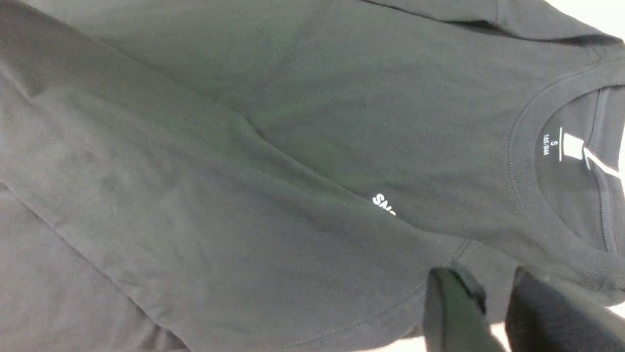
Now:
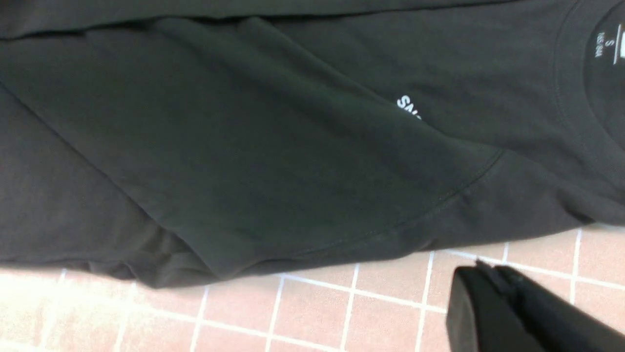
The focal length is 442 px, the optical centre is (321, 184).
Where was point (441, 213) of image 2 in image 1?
[419, 301]
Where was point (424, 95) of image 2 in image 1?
[396, 192]
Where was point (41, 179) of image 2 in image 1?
[46, 282]
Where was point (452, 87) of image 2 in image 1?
[421, 185]
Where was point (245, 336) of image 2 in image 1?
out of view
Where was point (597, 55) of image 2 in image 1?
[545, 153]
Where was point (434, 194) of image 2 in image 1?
[411, 283]
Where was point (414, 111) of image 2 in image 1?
[388, 207]
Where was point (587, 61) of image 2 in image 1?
[537, 160]
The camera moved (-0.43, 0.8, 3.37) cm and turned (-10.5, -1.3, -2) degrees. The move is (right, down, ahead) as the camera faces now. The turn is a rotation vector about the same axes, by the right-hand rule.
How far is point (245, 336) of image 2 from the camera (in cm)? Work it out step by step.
Same point in image 1: out of view, so can't triangulate
Depth ≈ 29.8 cm
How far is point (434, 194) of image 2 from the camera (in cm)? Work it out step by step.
Same point in image 1: (411, 283)
Lens distortion: small
Corrected for the turn = (411, 283) rotated by (10.5, 1.3, 2) degrees = (417, 204)
Parallax in x = 417 - 434 = -17 px
Pixels from centre = 417 - 321 = 96 px
Depth = (focal length × move right - pixels from centre × move ahead) / parallax = (442 × (-0.43) - 96 × 3.37) / (-17) = (-190.06 - 323.52) / (-17) = -513.58 / (-17) = 30.2 cm
